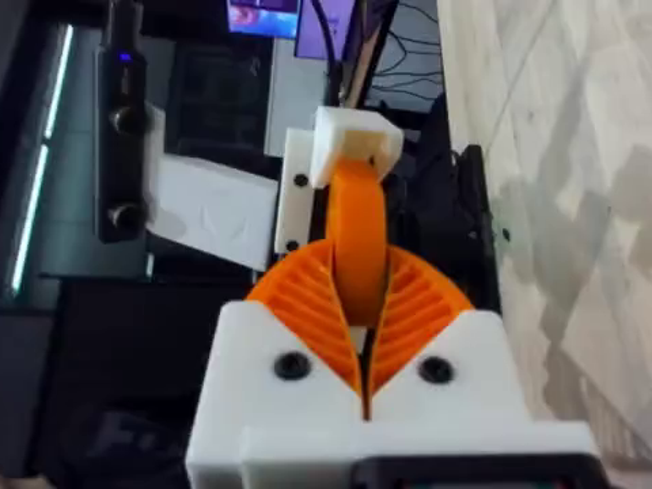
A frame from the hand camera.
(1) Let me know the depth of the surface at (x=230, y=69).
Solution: ~367.0 cm.
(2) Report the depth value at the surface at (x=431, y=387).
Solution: ~13.5 cm.
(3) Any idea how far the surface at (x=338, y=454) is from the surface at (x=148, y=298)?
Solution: ~152.5 cm.
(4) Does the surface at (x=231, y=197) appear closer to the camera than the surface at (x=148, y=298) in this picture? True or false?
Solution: True.
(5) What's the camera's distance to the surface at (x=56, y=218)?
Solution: ~310.5 cm.
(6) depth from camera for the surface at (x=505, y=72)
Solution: ~44.0 cm.
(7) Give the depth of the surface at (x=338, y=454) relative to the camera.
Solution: ~10.9 cm.
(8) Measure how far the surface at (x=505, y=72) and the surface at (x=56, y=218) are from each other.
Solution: ~320.8 cm.
